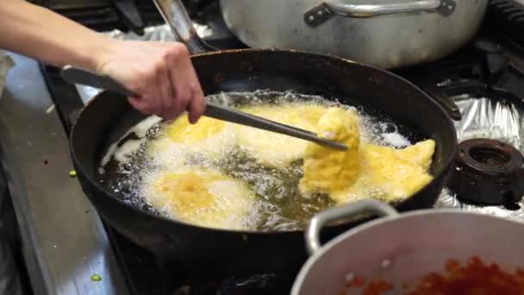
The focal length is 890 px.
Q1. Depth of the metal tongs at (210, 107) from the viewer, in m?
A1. 0.81 m.

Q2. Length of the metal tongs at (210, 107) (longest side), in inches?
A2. 11 in.

